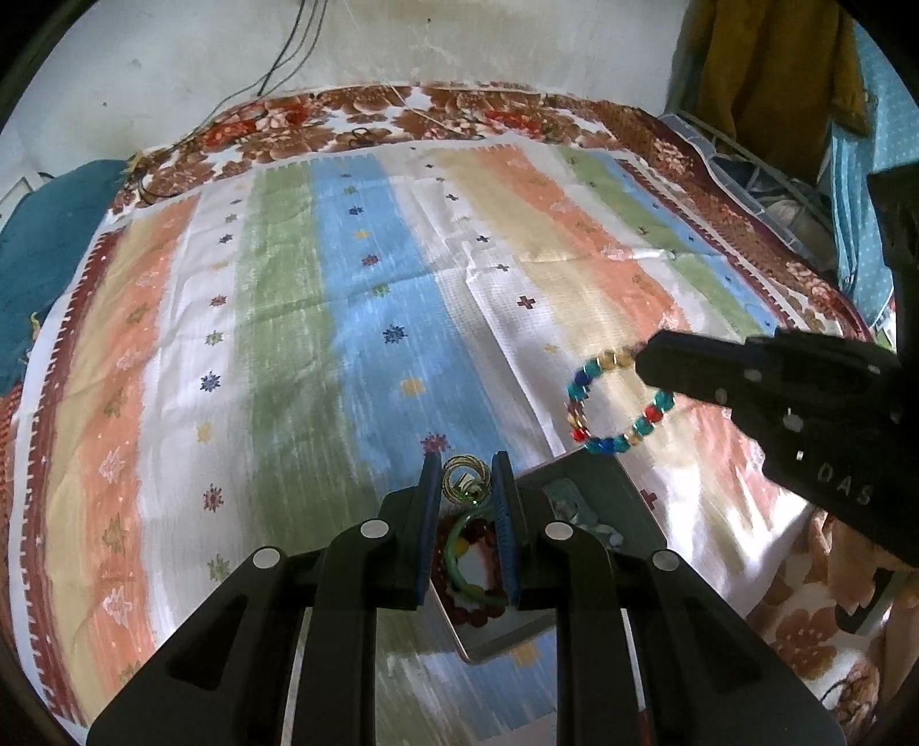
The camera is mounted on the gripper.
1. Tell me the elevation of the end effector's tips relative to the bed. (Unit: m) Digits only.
0.134
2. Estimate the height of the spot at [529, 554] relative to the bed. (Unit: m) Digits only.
0.181
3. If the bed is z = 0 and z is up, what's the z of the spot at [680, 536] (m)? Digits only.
0.015
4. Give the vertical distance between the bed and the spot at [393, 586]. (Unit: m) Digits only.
0.182
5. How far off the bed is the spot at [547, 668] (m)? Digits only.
0.016
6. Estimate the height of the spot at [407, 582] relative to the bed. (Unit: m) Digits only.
0.182
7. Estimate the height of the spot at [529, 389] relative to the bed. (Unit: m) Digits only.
0.000
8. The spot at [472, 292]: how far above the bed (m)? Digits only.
0.000
